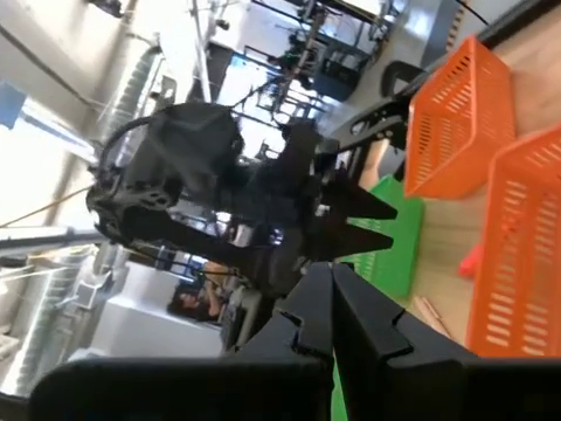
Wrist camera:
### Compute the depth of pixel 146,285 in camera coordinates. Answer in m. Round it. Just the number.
4.4

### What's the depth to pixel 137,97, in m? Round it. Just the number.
4.0

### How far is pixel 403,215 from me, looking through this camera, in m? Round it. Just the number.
0.5

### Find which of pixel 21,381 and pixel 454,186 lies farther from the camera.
pixel 21,381

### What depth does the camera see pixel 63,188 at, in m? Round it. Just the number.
3.7

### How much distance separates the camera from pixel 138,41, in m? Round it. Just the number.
4.0

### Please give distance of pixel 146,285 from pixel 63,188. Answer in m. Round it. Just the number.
1.4

